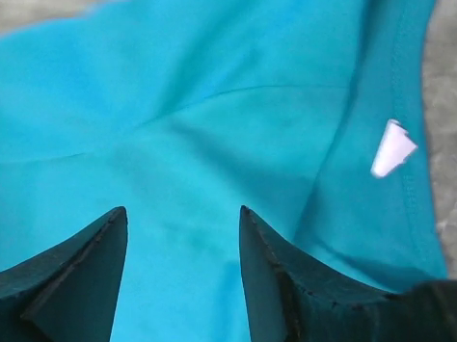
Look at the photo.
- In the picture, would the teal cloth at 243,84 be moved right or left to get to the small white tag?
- Right.
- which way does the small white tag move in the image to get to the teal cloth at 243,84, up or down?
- Up.
